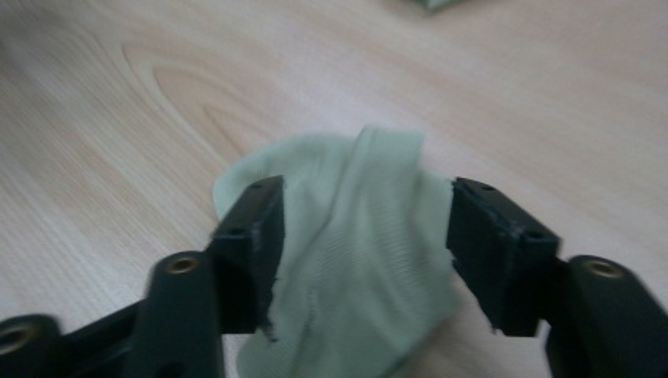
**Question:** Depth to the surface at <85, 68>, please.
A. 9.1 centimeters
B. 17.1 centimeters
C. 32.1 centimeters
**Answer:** B. 17.1 centimeters

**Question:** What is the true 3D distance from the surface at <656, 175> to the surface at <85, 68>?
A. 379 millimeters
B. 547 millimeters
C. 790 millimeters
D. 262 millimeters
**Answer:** D. 262 millimeters

